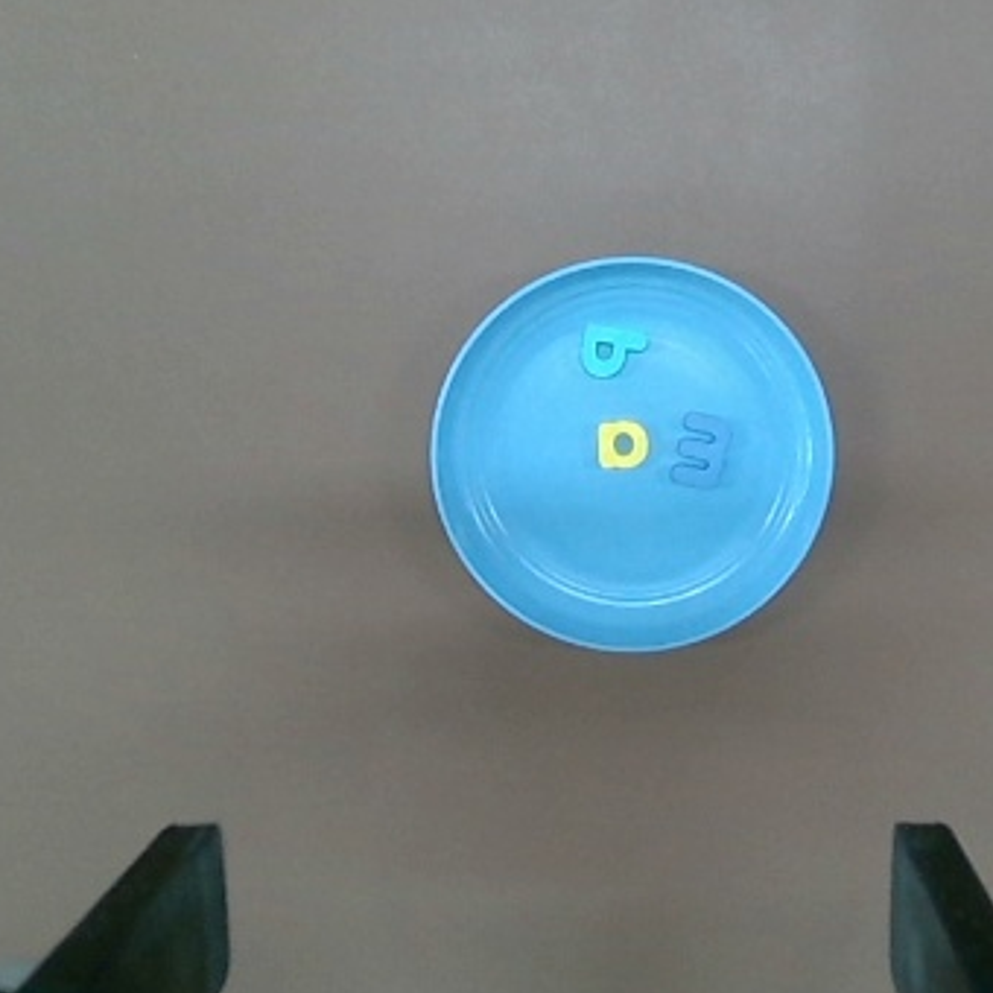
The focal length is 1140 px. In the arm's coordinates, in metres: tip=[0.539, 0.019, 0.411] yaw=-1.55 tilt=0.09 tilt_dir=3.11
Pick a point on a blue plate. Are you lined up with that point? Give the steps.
Blue plate: pixel (635, 422)
Where the gripper would land: (617, 398)
Gap right in the picture ≈ 0.008 m
Gap up in the picture ≈ -0.012 m
Picture right, in the arm's axes = (cos(yaw), sin(yaw)) = (cos(-1.55), sin(-1.55)) = (0.021, -1.000)
Picture up, in the arm's axes = (-sin(yaw), cos(yaw)) = (1.000, 0.021)
Move = gap right × picture right + gap up × picture up = 0.008 × (0.021, -1.000) + (-0.012) × (1.000, 0.021) = (-0.012, -0.008) m
Goal = tip + move = (0.539, 0.019) + (-0.012, -0.008) = (0.527, 0.011) m
Distance to move = √((-0.012)² + (-0.008)²) = 0.014 m
Lined up (within 0.02 m)? 0.014 < 0.02, so yes
